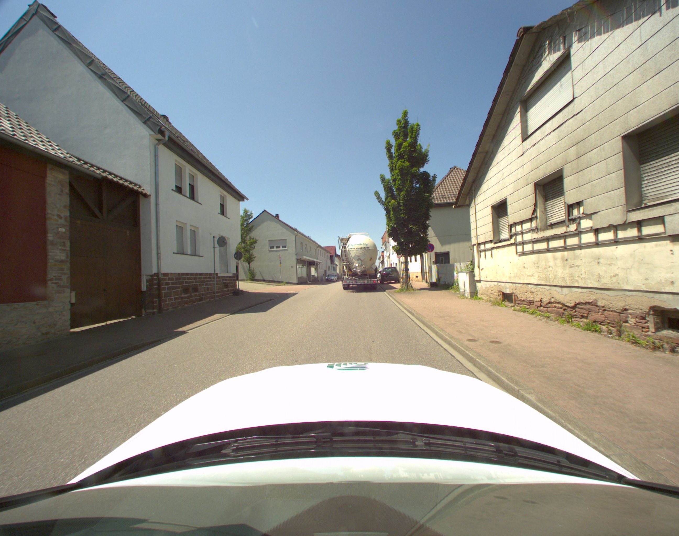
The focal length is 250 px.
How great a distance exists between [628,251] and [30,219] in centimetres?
1217

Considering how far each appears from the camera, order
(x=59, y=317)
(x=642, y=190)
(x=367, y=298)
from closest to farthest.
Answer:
(x=642, y=190), (x=59, y=317), (x=367, y=298)

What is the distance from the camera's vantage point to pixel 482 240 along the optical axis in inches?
360

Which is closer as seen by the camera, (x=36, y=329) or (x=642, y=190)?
(x=642, y=190)

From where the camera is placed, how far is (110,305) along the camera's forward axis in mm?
8379

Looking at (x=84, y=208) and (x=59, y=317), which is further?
(x=84, y=208)

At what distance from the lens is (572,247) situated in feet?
17.1

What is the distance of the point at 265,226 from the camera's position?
107 ft

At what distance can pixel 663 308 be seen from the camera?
374cm

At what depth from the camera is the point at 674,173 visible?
3.61 metres

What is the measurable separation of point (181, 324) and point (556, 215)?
10825mm

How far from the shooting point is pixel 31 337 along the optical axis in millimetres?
5841

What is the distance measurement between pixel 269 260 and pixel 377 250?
64.5ft

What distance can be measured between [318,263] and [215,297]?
3453 centimetres

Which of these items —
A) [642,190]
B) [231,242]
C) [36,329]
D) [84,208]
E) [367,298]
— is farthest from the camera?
[231,242]

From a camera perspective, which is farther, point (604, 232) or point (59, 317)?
point (59, 317)

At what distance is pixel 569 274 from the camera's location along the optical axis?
531cm

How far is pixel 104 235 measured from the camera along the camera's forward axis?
826 centimetres

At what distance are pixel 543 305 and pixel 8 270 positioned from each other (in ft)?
40.2

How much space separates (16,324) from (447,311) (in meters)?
10.5

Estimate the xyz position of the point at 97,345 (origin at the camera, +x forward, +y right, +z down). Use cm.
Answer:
(577, -561, 176)

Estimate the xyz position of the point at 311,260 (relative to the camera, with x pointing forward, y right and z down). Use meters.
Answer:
(37.86, -4.83, -0.92)

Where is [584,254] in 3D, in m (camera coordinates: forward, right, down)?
(4.95, 4.68, -0.23)
